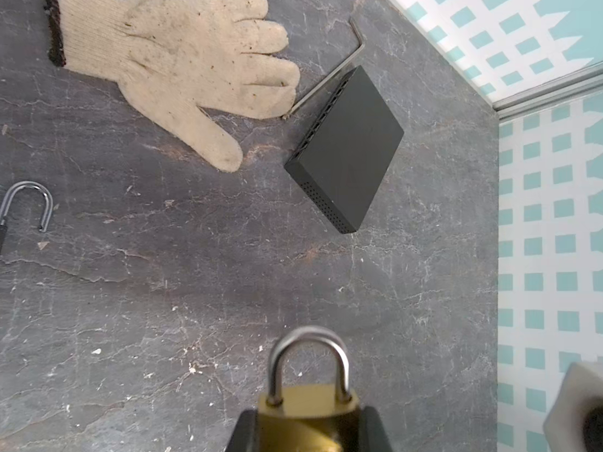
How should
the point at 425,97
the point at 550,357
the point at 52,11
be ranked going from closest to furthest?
the point at 52,11 → the point at 425,97 → the point at 550,357

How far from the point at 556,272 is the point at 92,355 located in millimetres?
683

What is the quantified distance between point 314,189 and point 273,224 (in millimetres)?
55

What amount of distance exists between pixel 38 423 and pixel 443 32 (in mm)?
706

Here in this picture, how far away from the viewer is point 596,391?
0.104m

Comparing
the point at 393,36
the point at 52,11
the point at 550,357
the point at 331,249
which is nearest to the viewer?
the point at 52,11

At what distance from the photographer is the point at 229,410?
1.014ft

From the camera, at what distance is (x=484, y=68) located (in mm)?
684

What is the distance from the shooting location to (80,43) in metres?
0.261

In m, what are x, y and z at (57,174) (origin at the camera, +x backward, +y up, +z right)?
(-0.252, 0.033, -0.168)

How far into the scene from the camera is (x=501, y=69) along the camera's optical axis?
68.1 cm

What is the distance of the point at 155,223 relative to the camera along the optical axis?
289 millimetres

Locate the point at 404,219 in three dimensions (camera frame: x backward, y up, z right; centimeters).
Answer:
(-49.3, 0.9, 13.8)

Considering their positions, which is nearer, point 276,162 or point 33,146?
point 33,146

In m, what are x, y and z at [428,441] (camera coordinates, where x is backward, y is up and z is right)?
(-0.470, -0.257, 0.163)

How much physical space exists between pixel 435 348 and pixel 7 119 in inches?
20.09

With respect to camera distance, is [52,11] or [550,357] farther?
[550,357]

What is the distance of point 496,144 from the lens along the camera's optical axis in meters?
0.698

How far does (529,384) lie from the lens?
60.7 centimetres

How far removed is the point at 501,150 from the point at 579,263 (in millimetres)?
259

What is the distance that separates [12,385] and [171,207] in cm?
14.7

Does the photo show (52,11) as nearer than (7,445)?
No

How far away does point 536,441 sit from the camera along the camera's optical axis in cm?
58.0
